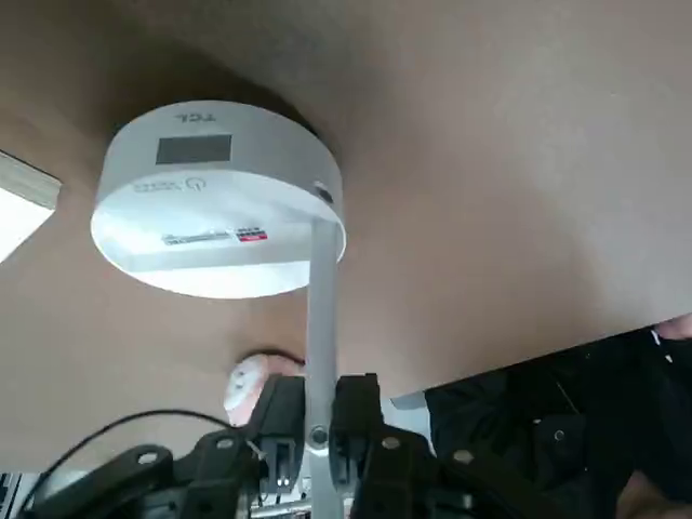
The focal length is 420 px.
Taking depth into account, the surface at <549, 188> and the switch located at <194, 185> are 8.2 in apart.
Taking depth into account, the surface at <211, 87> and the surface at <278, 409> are 5.3 in apart.
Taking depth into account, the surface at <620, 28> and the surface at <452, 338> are 12.5 in apart.
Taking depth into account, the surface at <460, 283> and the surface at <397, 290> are 2.0 in apart.
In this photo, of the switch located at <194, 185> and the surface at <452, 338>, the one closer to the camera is the switch located at <194, 185>.
